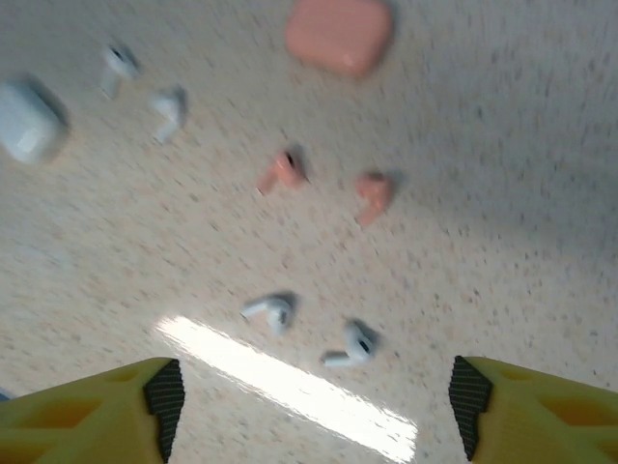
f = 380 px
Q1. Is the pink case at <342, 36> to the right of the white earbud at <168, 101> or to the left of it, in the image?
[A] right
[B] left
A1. A

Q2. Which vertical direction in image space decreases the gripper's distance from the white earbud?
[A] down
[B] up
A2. B

